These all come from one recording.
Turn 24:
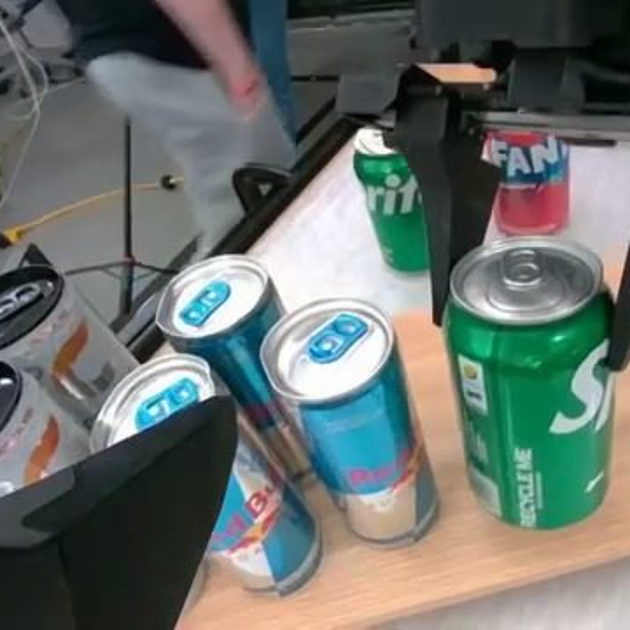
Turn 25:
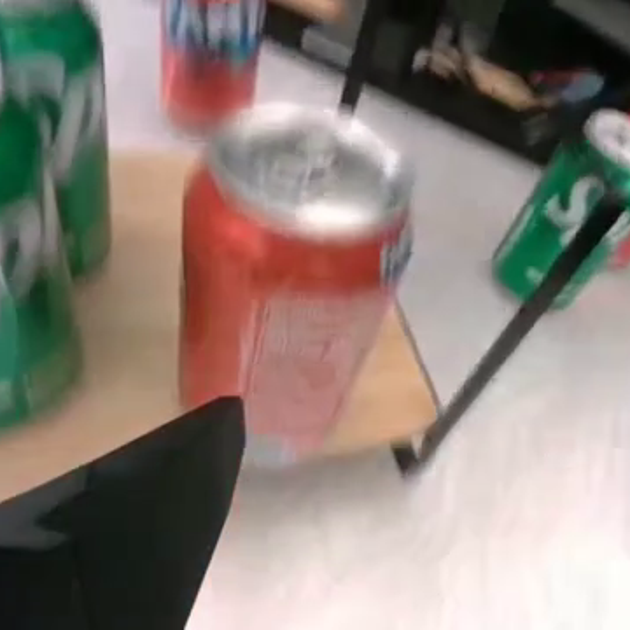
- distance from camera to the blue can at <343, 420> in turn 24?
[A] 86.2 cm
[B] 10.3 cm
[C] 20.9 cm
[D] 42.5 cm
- C
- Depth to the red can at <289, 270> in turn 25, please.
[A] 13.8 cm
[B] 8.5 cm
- A
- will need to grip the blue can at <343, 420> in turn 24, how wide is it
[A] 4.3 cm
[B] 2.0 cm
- A
